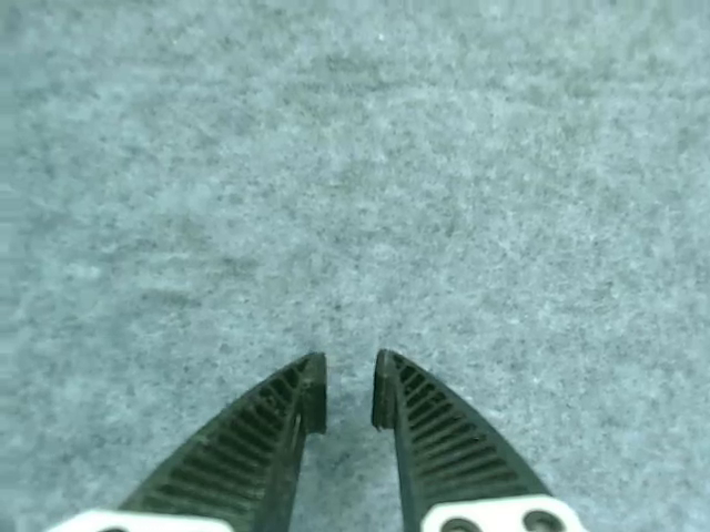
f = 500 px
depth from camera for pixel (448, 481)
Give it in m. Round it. 0.08
